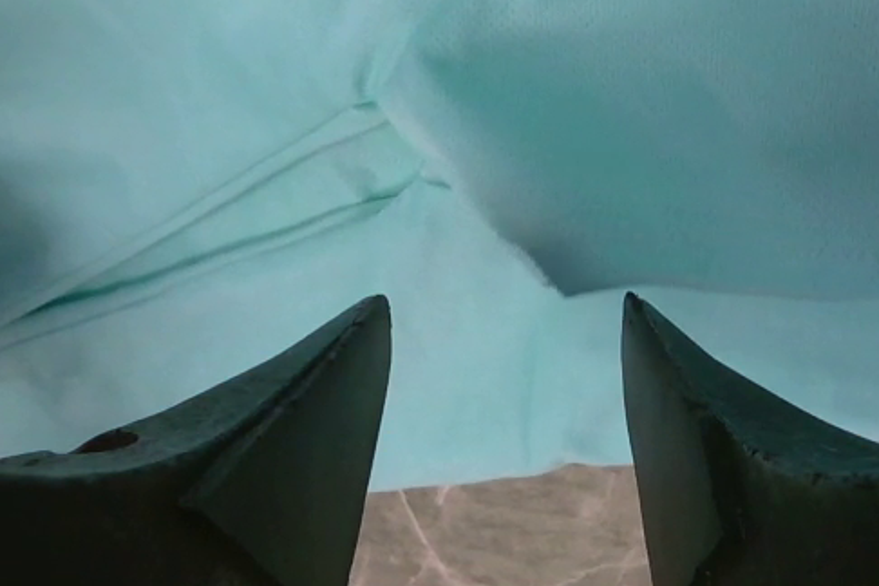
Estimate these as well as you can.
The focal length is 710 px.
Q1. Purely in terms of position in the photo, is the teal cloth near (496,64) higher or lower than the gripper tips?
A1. higher

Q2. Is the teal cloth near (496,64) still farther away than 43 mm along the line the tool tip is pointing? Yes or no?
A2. yes

